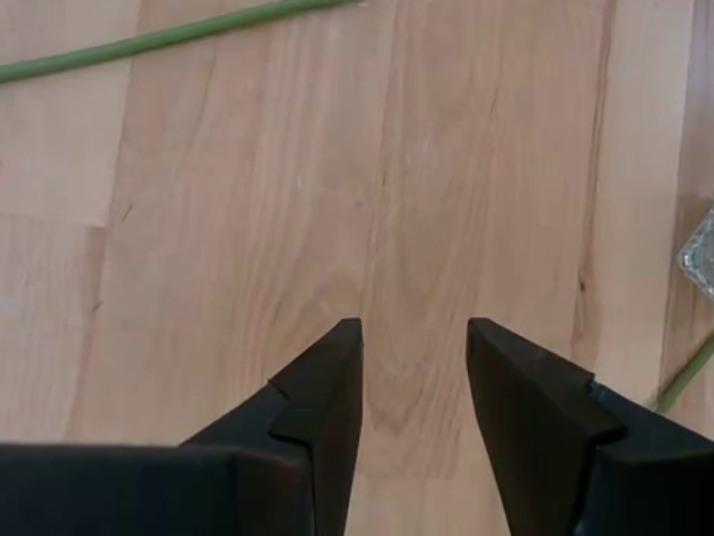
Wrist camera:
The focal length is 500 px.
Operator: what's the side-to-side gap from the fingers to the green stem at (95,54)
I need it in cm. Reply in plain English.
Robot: I'd say 10.6 centimeters left.
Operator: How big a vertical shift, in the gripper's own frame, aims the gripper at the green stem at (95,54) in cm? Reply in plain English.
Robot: Should be 6.4 centimeters up.
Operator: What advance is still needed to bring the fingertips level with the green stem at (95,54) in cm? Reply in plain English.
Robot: 9.1 centimeters forward.
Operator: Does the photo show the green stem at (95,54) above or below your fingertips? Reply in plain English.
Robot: The green stem at (95,54) appears above the fingertips in the photo.
